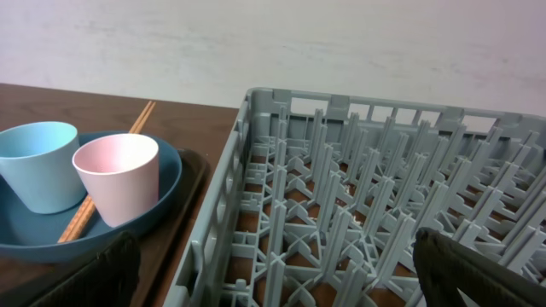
(1) How far to the side of the end effector does the pink cup @ (116,161) lie? Spell it out.
Solution: seventeen centimetres left
(2) Which way to the brown serving tray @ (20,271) from the tool tip, left or right?
Solution: left
(3) Find: distance between gripper tips and the light blue cup @ (38,144). Spell it out.
Solution: thirty-three centimetres
(4) Where does the large round blue plate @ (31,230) sit laterally compared with the fingertips? Spell it out.
Solution: twenty-five centimetres left
(5) How far past the fingertips, in the pointing direction, is the large round blue plate? Spell it out.
Solution: fifteen centimetres
(6) Vertically, in the tool's frame, how far is it from the tool tip's line to the brown serving tray? Spell it out.
Solution: thirteen centimetres down
(7) How far does the hand need to go straight ahead to be even with the pink cup @ (116,161)? Spell it out.
Solution: twenty centimetres
